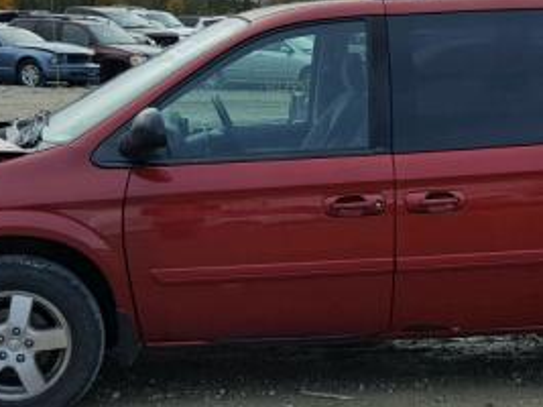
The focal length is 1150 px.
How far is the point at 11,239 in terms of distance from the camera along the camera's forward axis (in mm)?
4862

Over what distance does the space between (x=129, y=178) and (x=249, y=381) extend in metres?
1.17

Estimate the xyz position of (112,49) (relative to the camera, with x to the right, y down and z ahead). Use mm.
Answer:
(-3873, -3769, 28614)

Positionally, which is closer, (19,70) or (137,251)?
(137,251)

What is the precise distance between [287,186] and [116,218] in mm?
715

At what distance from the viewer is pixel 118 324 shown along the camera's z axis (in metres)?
4.91

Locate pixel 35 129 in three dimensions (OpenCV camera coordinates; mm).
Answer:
(-1084, -342, 5405)

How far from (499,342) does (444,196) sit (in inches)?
55.2

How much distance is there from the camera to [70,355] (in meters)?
4.85

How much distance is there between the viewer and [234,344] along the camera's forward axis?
197 inches

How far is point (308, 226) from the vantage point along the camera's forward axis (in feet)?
15.7

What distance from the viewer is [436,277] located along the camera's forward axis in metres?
4.87

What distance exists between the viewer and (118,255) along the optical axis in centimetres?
480

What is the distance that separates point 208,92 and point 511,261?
1.49m

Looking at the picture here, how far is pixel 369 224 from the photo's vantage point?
15.7ft

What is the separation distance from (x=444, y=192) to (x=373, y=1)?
0.94m

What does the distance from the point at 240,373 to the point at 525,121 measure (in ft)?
5.85

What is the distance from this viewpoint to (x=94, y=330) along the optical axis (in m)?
4.84

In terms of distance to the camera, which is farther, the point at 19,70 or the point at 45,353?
the point at 19,70

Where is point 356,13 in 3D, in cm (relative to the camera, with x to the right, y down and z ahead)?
(38, -84, 504)
